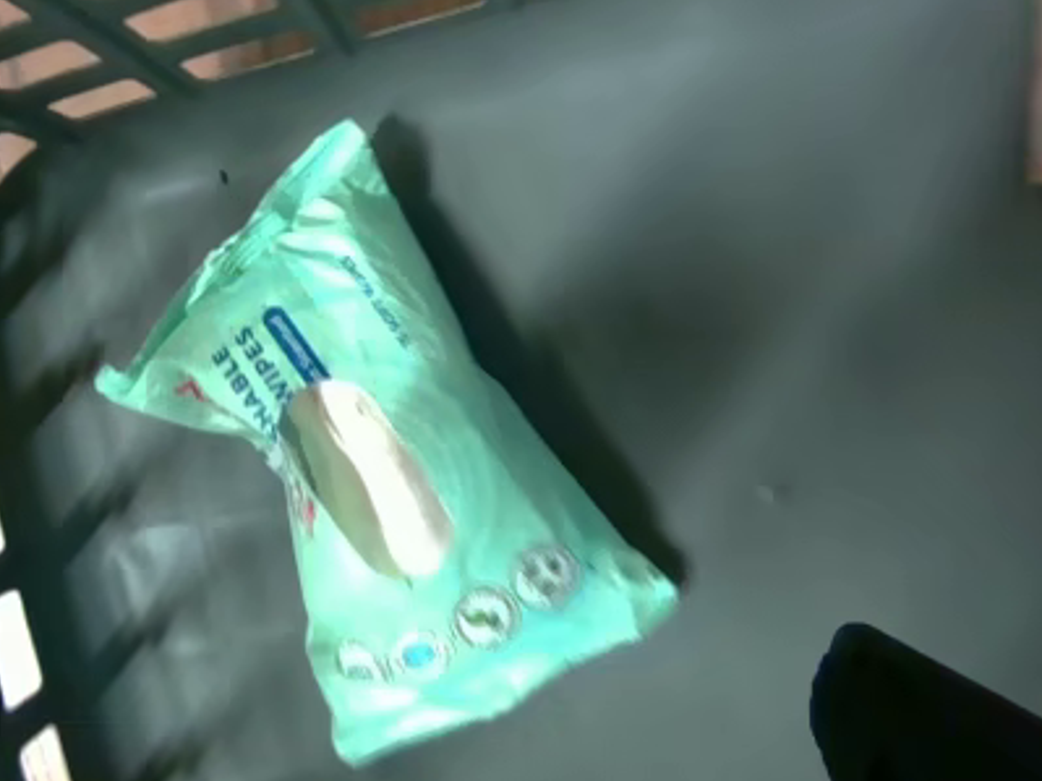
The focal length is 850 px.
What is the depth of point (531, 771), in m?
0.207
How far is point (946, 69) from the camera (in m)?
0.176
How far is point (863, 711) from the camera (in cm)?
8.5
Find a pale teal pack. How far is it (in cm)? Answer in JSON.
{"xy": [306, 306], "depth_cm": 16.7}
